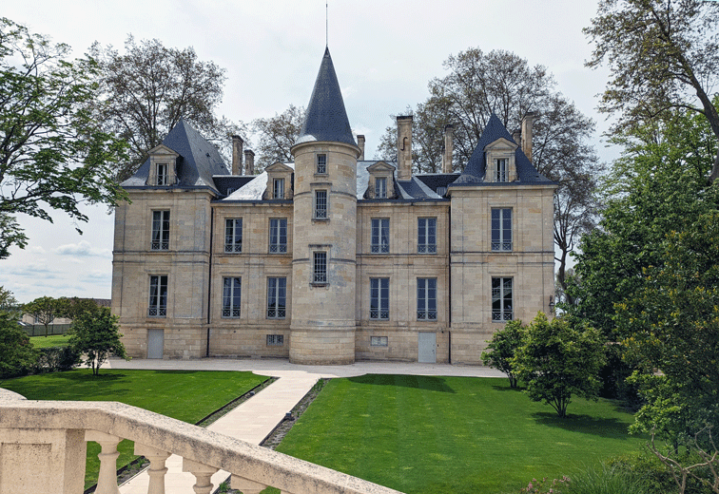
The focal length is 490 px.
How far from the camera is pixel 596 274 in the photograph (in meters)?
14.1

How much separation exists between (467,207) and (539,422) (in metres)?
11.9

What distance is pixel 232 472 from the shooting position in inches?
121

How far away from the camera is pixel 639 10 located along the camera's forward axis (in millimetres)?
13949

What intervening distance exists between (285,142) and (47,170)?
1727cm

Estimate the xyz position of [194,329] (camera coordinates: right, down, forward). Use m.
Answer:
(-7.46, 3.72, 22.15)

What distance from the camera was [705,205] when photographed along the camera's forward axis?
11920mm

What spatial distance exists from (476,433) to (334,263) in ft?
38.3

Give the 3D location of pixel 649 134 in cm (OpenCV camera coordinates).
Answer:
(1147, -447, 1956)

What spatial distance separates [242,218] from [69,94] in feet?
29.5

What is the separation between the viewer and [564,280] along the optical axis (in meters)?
28.9

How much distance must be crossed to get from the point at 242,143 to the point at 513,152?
14.8 m

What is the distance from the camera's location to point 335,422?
424 inches

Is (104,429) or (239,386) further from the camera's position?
(239,386)

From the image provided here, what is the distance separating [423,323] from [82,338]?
13491mm

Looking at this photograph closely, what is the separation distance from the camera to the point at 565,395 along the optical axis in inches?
461

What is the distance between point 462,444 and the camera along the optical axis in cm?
924

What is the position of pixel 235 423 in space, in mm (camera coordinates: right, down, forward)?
(-2681, 3808, 10601)

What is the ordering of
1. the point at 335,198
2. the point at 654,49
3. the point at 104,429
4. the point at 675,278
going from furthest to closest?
the point at 335,198 → the point at 654,49 → the point at 675,278 → the point at 104,429

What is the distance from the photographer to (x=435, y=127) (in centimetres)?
2920

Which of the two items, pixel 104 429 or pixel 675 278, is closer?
pixel 104 429

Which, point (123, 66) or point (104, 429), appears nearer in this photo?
point (104, 429)

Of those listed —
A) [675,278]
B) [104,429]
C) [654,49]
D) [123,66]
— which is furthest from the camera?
[123,66]
